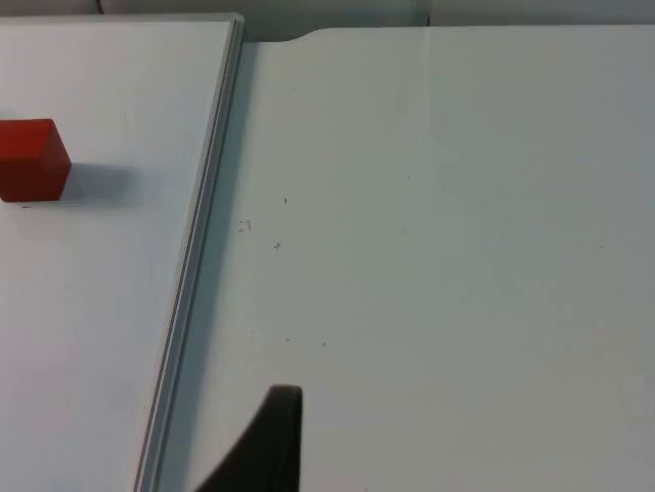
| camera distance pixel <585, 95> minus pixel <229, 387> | 8.0 in |
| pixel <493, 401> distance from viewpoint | 16.5 in |
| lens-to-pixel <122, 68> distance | 26.5 in |
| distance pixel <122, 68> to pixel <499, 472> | 21.6 in |
